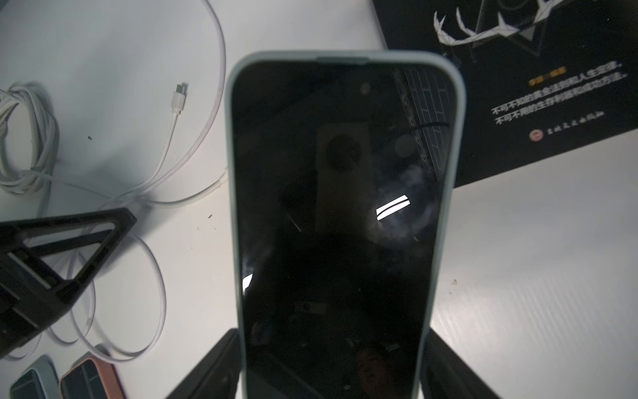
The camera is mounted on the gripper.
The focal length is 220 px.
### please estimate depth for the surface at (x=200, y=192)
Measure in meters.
It's roughly 0.216 m from the lens.

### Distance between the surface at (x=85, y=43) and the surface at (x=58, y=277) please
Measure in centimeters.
27.2 cm or so.

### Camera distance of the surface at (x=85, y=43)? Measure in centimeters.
Roughly 26.5 cm from the viewpoint.

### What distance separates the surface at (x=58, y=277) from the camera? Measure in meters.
0.150 m, roughly.

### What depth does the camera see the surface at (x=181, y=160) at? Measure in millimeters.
That's 221 mm.

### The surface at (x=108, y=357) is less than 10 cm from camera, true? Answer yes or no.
No

